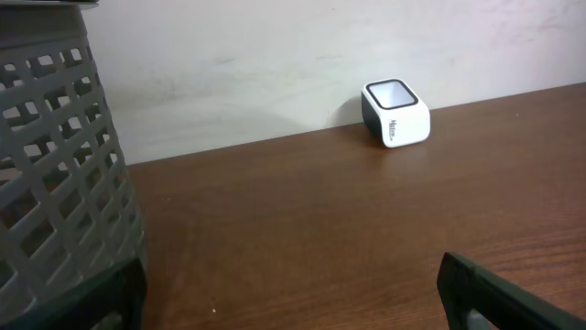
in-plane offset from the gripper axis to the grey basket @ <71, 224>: Left by 0.16 m and down by 0.06 m.
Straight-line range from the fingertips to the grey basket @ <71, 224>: 0.21 m.
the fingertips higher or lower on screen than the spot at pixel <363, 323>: Higher.
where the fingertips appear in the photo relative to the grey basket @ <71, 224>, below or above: Below.
